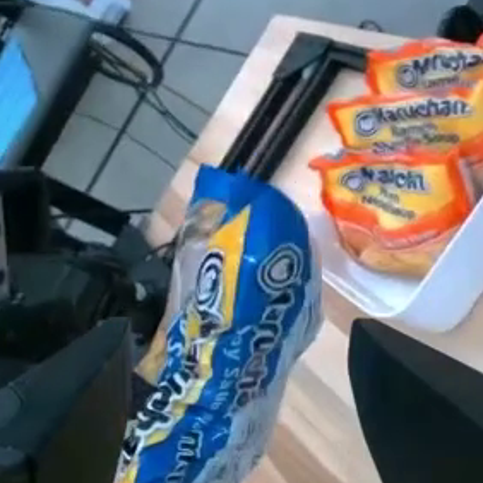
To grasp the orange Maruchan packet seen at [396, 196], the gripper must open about 11.1cm.
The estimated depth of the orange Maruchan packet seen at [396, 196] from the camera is 40.2cm.
